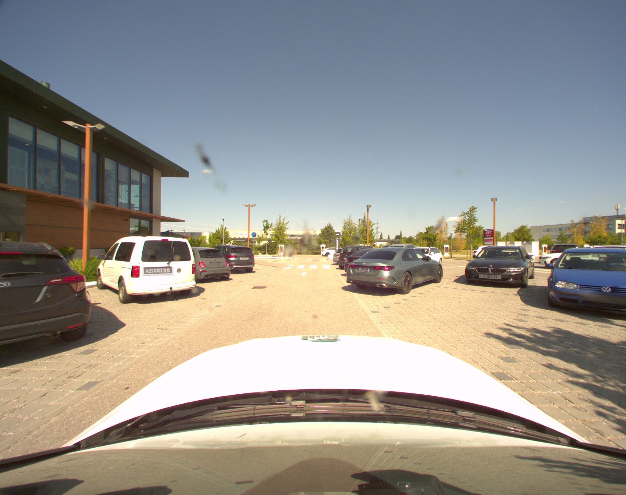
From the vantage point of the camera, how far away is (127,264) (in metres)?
6.30

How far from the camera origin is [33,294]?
3.14 metres

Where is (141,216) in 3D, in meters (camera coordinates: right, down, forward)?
(-15.65, -2.59, 20.87)

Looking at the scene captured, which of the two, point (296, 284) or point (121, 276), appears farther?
point (296, 284)

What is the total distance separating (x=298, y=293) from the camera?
766 centimetres

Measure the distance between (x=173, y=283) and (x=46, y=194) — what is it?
39.6ft

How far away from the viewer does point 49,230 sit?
1368cm

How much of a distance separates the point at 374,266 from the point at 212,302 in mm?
4868

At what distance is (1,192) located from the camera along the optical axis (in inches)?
423

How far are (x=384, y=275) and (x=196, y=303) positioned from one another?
17.7 feet

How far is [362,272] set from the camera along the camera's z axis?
751 centimetres

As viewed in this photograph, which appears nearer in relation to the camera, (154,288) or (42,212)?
(154,288)

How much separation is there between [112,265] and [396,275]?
8583mm

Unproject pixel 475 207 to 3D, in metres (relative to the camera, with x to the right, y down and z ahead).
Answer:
(19.06, -4.61, 28.17)

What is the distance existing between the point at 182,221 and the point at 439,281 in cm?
2471

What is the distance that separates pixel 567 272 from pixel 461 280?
4.73 m

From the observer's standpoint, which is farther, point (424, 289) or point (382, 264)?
point (424, 289)

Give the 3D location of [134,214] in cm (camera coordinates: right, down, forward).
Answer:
(-1504, -258, 1925)

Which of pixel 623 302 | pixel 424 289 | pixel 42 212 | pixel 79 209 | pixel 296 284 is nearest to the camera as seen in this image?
pixel 623 302

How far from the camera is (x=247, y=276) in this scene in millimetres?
12383

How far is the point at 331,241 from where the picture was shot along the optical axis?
44.3 metres

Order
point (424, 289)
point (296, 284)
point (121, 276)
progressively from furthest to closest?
point (296, 284) > point (424, 289) > point (121, 276)

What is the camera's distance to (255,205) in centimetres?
2538
